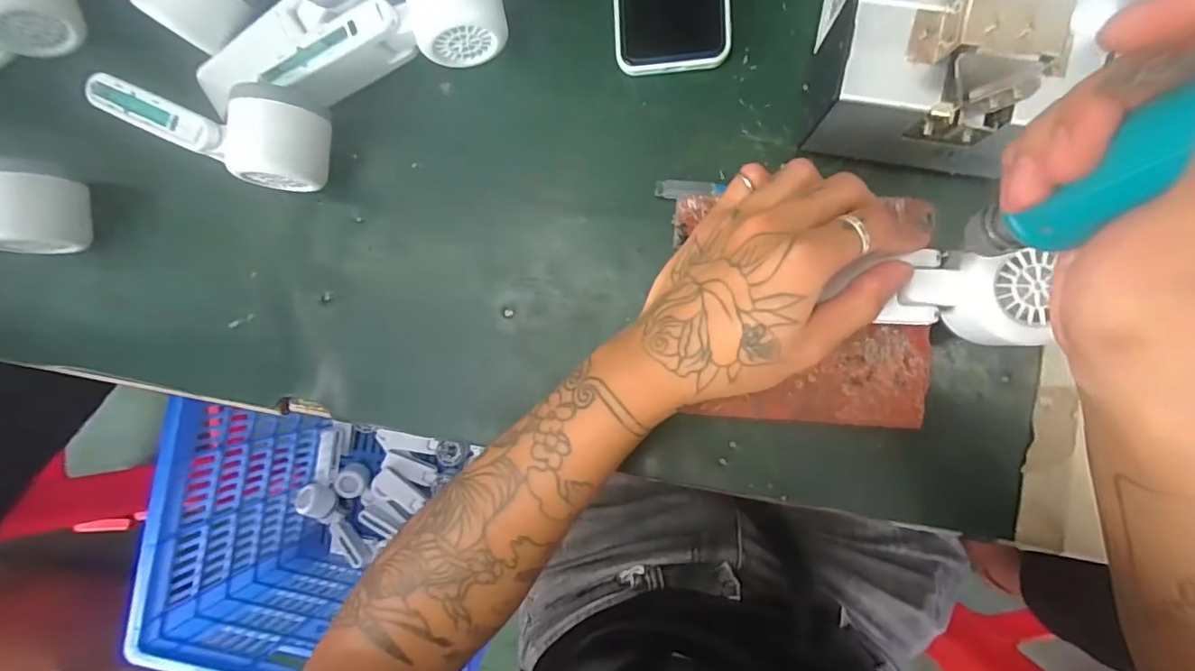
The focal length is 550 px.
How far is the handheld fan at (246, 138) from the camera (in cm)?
36.7
